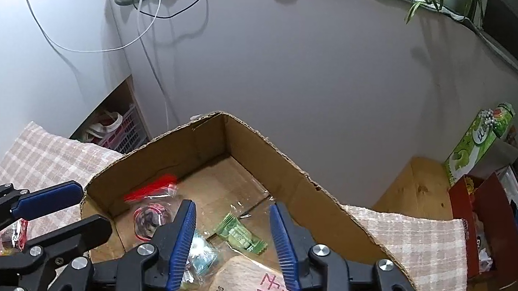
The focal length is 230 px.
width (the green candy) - 2.2 centimeters
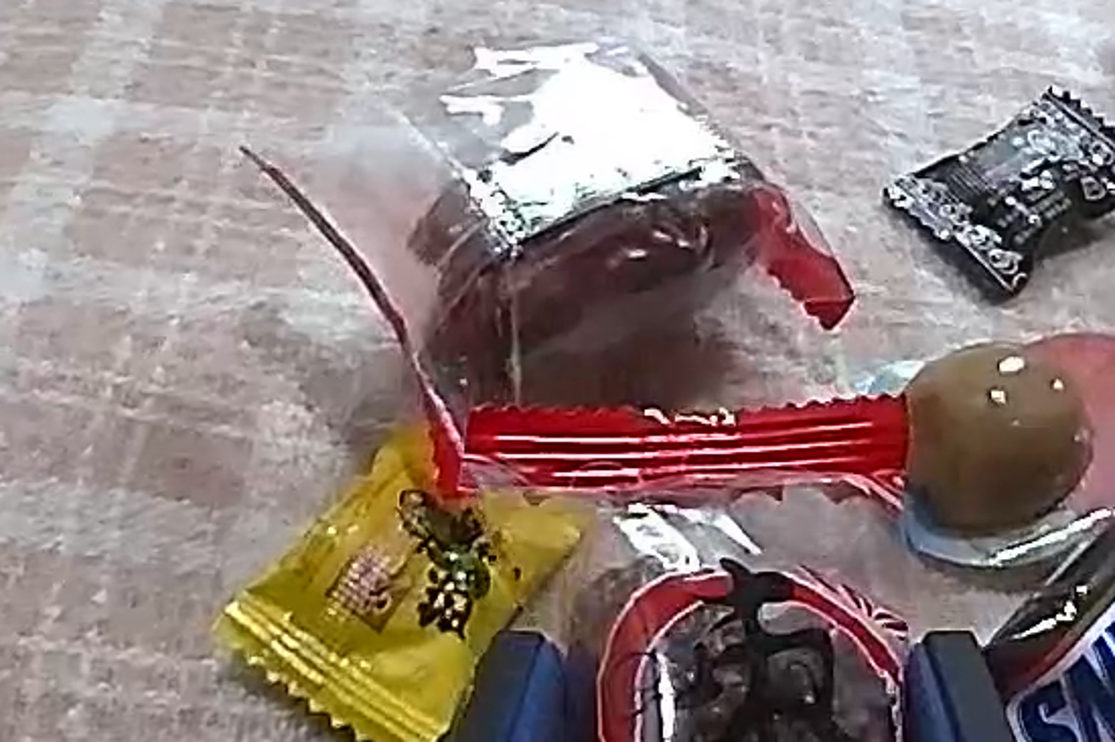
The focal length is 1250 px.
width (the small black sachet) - 2.4 centimeters
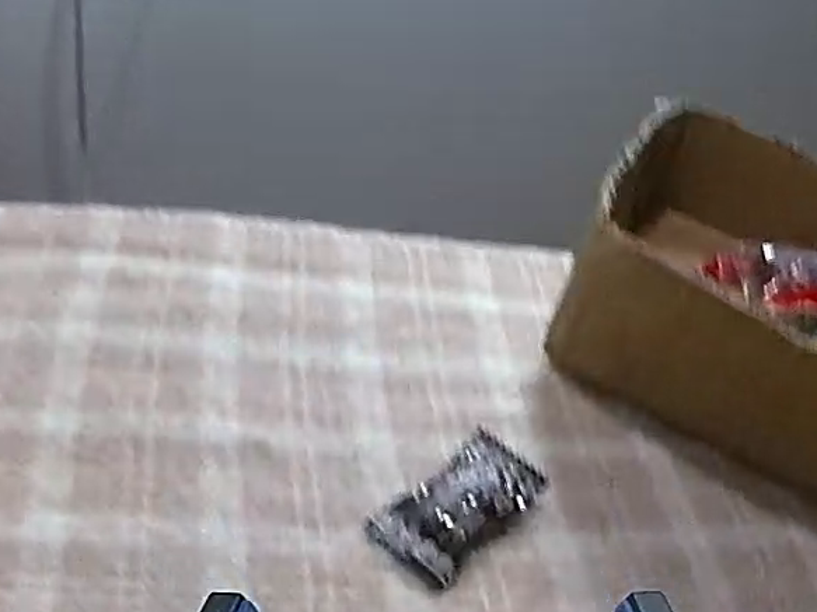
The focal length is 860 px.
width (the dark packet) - 2.6 centimeters
